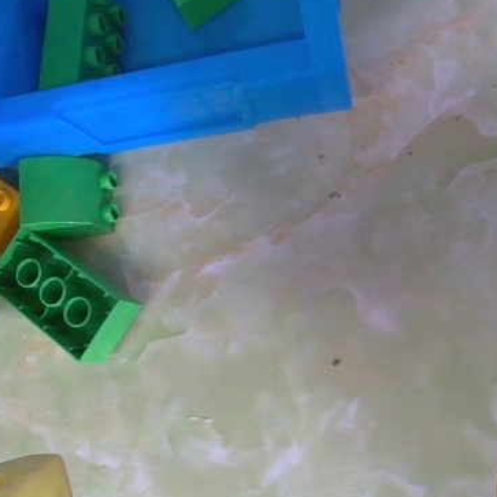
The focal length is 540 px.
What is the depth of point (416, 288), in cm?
22.0
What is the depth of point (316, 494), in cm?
21.4
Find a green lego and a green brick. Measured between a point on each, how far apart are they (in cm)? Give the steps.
Green lego: pixel (82, 29), depth ≈ 23.6 cm
Green brick: pixel (67, 190), depth ≈ 23.6 cm
Gap across the image ≈ 7.3 cm
Depth gap = 23.6 - 23.6 = 0.0 cm
Straight-line distance = sqrt(gap across the image^2 + depth gap^2) = sqrt(7.3^2 + 0.0^2) = 7.3 cm
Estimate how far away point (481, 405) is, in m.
0.21
